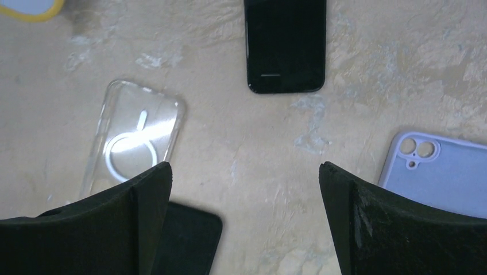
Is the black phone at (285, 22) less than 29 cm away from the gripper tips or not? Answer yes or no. Yes.
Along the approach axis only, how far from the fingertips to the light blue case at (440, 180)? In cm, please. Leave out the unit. 3.9
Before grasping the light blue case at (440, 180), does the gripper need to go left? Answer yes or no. No.
